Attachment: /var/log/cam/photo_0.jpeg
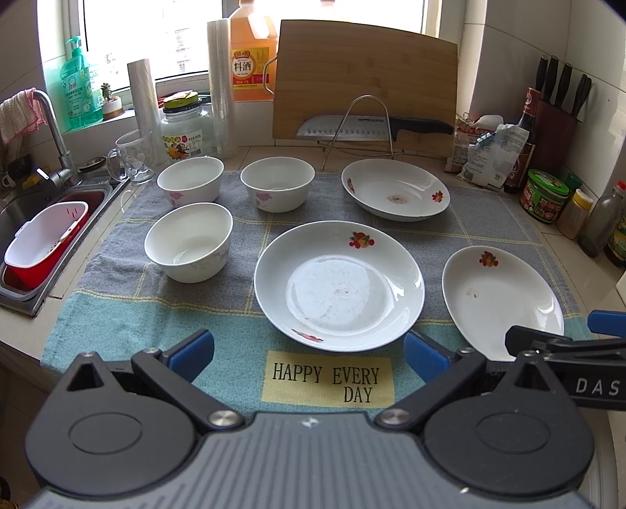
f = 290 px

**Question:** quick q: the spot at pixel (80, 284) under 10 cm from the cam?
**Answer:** No

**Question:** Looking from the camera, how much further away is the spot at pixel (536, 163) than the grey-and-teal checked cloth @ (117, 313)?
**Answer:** Approximately 17.9 cm

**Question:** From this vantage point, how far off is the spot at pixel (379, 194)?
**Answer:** Approximately 46.5 cm

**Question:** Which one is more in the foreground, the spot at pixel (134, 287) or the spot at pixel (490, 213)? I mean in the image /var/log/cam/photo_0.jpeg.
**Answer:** The spot at pixel (134, 287)

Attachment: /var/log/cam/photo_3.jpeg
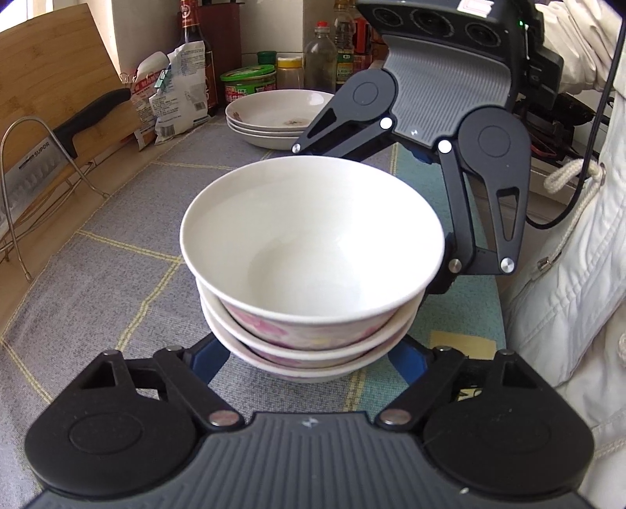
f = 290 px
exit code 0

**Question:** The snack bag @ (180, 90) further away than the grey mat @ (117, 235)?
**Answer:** Yes

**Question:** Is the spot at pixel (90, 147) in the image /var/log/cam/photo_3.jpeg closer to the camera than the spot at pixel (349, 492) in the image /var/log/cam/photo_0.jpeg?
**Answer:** No

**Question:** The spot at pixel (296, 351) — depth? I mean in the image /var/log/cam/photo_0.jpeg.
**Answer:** Approximately 27.4 cm

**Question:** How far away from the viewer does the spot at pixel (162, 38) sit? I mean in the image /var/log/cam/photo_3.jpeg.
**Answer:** Approximately 38.9 cm

